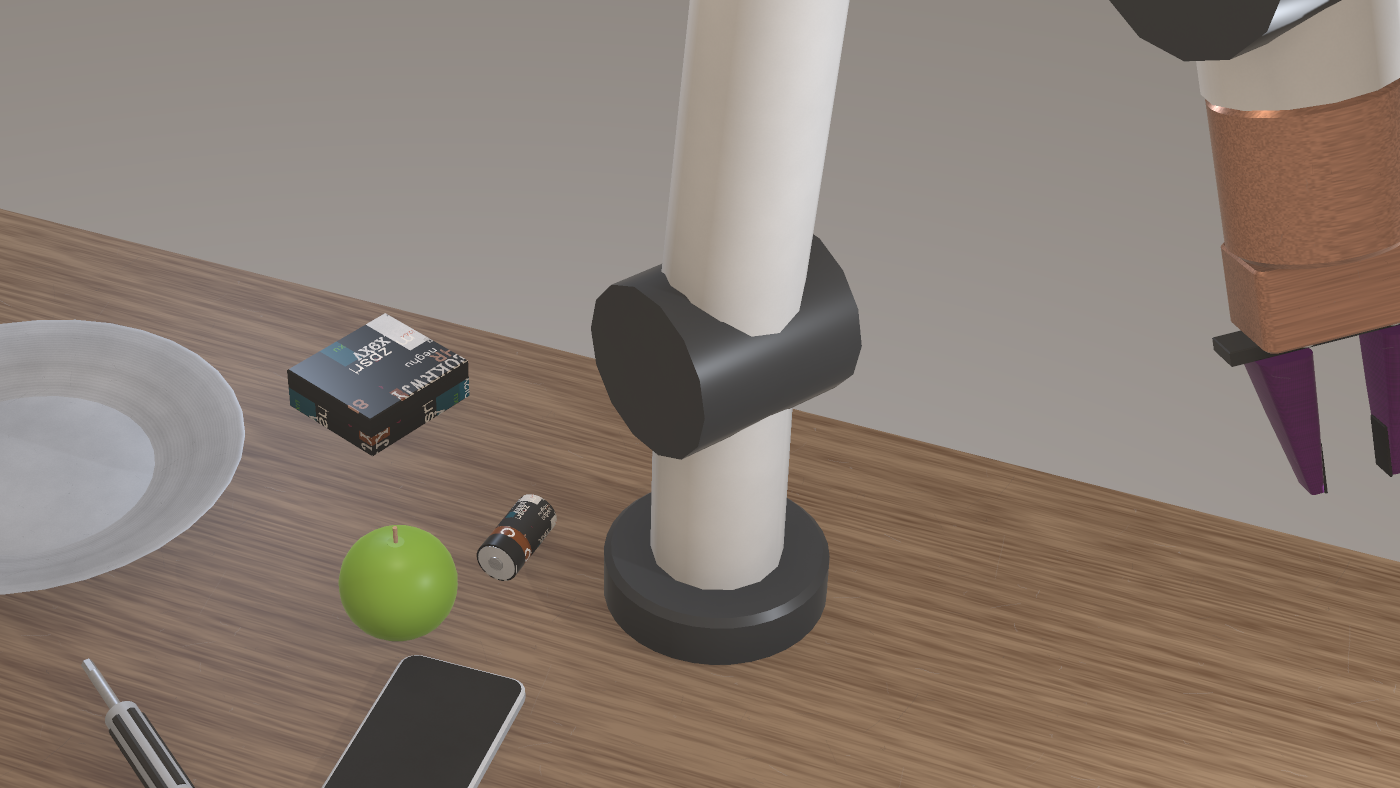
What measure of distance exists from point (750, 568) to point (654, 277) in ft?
0.619

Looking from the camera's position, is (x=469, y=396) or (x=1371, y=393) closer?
(x=1371, y=393)

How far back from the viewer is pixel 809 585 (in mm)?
1341

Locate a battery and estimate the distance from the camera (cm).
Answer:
(516,537), 138.2 cm

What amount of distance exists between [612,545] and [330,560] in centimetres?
16.8

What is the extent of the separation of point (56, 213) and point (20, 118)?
25.7cm

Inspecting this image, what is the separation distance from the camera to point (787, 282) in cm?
121.6

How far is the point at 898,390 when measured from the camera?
294.8 cm

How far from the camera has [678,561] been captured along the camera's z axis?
1.332 m

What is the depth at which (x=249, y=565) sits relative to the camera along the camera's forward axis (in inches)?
54.87

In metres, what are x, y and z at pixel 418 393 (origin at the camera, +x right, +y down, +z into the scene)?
(-0.172, 0.000, 1.483)

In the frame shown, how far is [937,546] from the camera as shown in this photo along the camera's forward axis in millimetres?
1424

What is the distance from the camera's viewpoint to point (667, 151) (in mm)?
3370

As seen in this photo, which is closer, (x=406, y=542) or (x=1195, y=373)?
(x=406, y=542)

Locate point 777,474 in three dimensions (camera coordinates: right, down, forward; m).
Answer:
(0.042, 0.043, 1.307)

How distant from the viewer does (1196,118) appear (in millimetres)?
3481

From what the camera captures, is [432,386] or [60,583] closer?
[60,583]

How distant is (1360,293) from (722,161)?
0.359m
